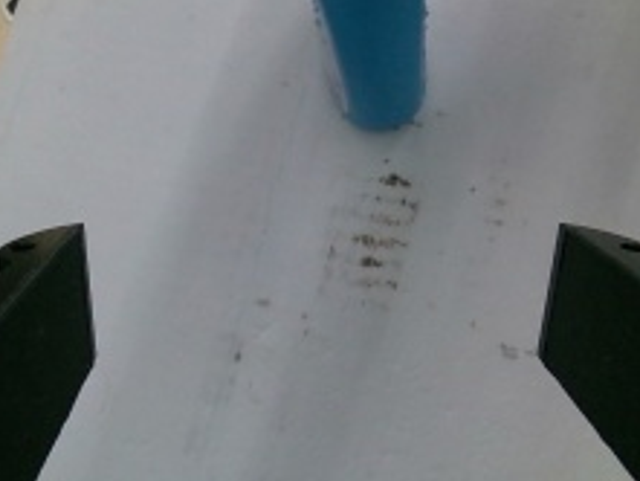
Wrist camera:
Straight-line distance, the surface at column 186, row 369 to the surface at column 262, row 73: 17.3 cm.
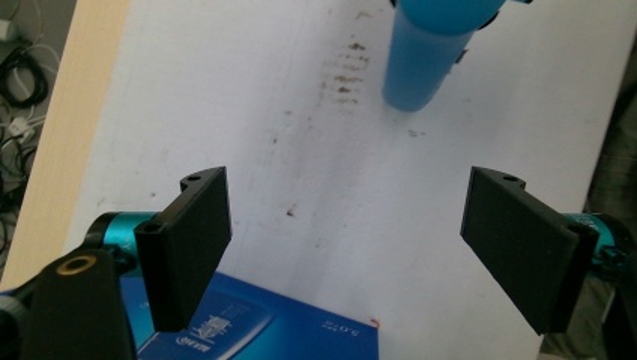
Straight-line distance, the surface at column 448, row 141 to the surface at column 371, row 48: 11.9 cm.
